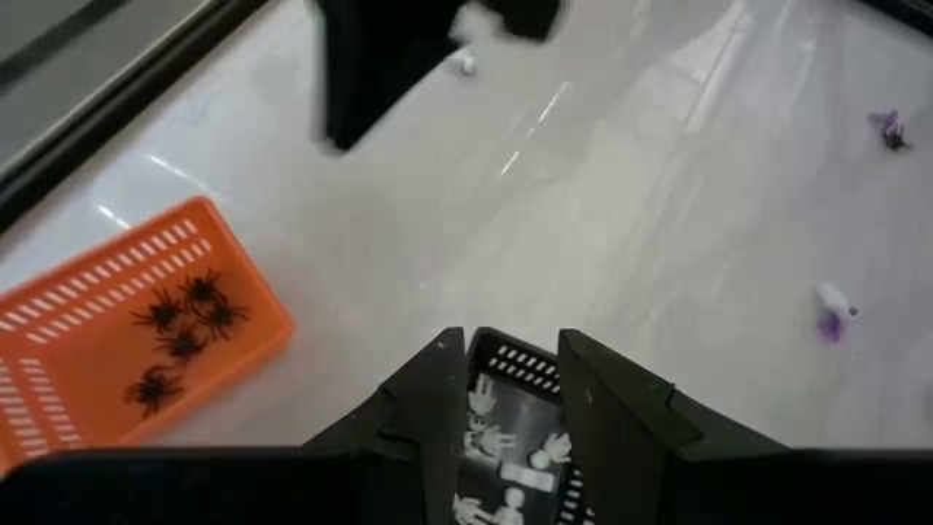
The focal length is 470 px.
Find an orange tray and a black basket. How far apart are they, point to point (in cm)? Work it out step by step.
Orange tray: at (79, 355), depth ≈ 30.5 cm
Black basket: at (519, 366), depth ≈ 32.0 cm
Gap across the image ≈ 28.9 cm
Depth gap = 32.0 − 30.5 = 1.5 cm
Straight-line distance = √(gap across the image² + depth gap²) = √(28.9² + 1.5²) = 28.9 cm
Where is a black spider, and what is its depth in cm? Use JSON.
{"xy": [153, 387], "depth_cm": 30.4}
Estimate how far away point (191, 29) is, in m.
0.396
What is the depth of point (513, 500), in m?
0.304
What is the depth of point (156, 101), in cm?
38.2
